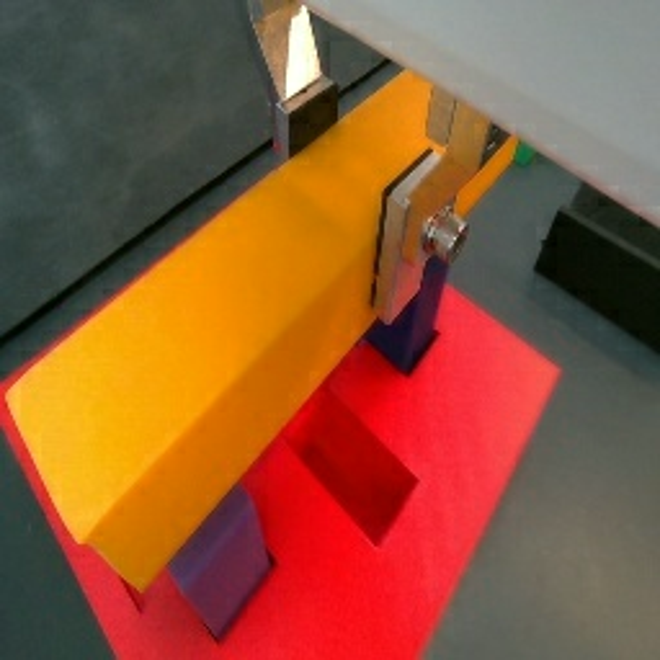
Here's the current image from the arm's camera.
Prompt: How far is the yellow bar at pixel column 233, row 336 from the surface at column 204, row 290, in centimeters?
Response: 1.5 cm

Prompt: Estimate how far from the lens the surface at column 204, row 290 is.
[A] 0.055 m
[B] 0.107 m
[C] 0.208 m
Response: B

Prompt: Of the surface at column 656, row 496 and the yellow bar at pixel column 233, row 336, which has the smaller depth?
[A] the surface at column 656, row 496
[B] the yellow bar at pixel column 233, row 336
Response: B

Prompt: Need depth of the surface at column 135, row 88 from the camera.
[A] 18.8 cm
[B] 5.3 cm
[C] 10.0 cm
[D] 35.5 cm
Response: D

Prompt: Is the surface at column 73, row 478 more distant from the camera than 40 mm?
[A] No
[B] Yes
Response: B

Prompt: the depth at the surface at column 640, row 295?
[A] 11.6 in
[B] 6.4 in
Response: A

